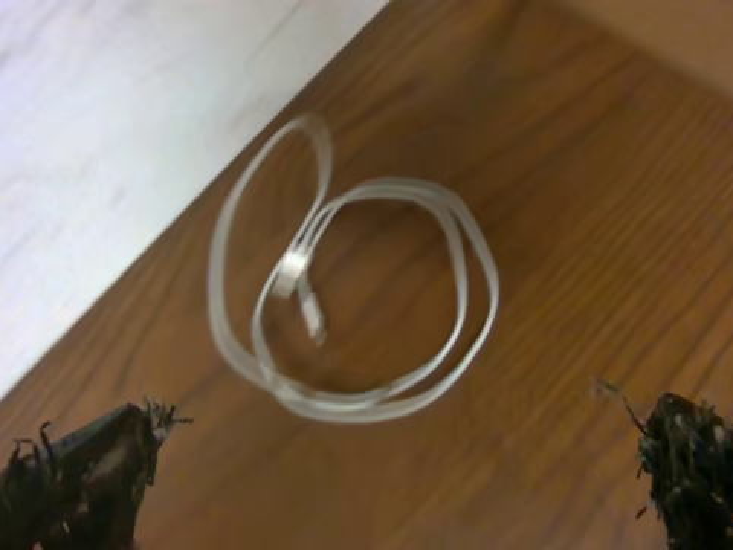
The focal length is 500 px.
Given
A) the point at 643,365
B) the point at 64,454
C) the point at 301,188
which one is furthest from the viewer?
the point at 301,188

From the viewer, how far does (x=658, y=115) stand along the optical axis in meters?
0.250

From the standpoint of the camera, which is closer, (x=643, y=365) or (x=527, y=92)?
(x=643, y=365)

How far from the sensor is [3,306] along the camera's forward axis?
0.940ft

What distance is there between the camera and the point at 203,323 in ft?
0.981

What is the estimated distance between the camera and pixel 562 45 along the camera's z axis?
27.7 cm

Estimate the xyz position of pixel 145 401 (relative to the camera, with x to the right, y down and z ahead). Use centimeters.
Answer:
(-13.0, 7.4, 29.7)

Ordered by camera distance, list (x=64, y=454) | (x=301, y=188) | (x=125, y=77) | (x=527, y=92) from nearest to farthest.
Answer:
1. (x=64, y=454)
2. (x=125, y=77)
3. (x=527, y=92)
4. (x=301, y=188)

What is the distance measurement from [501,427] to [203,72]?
0.241m

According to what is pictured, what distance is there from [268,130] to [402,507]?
237 mm

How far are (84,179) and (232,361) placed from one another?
126mm

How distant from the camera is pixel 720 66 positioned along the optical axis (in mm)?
236

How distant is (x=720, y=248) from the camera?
0.224m

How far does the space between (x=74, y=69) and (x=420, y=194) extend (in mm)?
178

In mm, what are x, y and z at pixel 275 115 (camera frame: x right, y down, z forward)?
(-59, -104, 325)

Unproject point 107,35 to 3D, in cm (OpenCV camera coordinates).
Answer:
(-11.8, -10.9, 22.8)

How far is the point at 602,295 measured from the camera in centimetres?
23.5

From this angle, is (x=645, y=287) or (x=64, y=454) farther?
(x=645, y=287)

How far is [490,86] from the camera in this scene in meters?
0.283

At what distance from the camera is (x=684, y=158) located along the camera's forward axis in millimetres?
240

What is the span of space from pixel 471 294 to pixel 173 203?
0.196 m

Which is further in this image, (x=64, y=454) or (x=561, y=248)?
(x=561, y=248)

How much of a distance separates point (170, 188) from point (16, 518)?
0.268 meters
